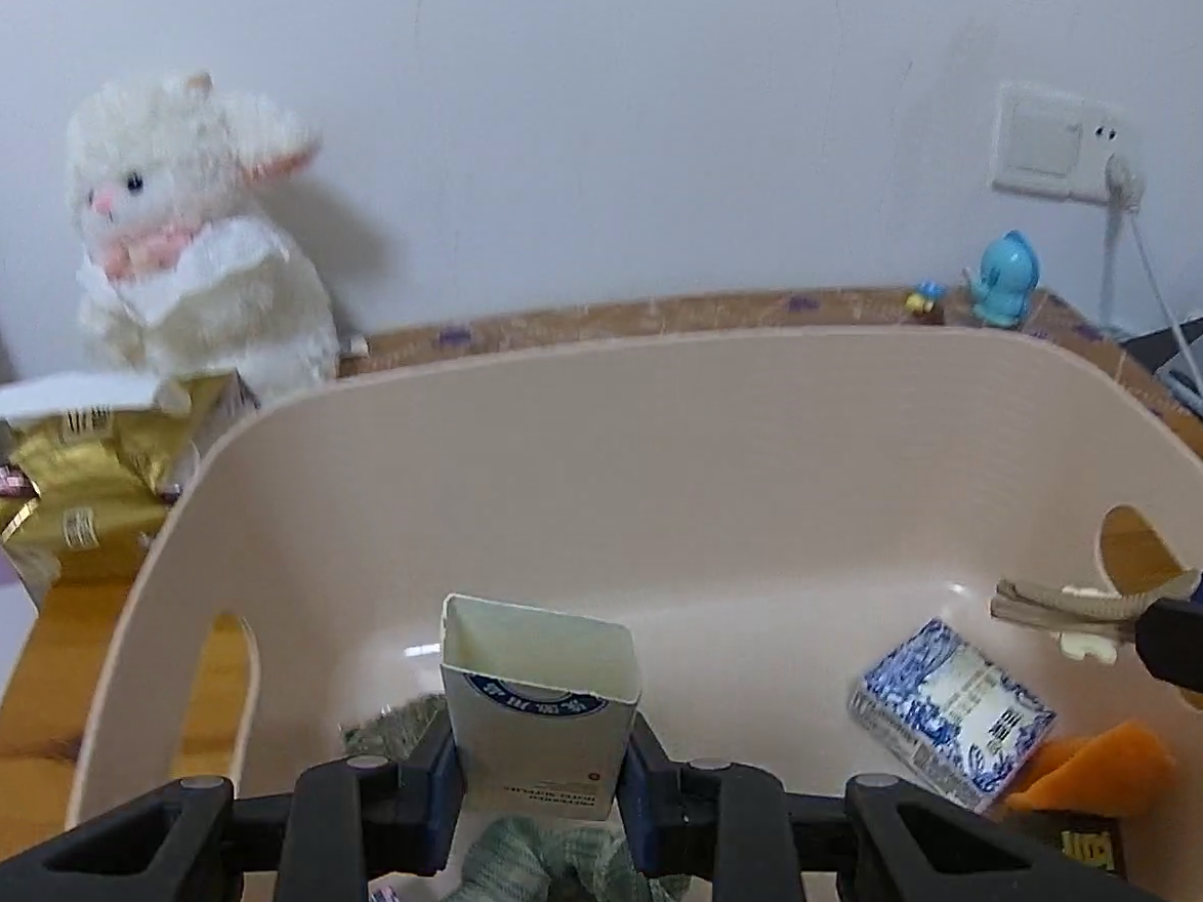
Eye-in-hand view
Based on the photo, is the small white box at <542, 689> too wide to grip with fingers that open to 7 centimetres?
nope
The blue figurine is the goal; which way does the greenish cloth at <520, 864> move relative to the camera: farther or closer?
farther
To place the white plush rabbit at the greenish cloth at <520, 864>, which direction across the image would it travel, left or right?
right
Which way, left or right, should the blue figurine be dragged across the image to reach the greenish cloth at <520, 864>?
left
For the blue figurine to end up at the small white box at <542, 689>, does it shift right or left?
left
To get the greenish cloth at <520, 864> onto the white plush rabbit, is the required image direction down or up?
up
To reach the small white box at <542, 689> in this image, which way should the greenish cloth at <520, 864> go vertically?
up
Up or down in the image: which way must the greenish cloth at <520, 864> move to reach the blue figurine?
up
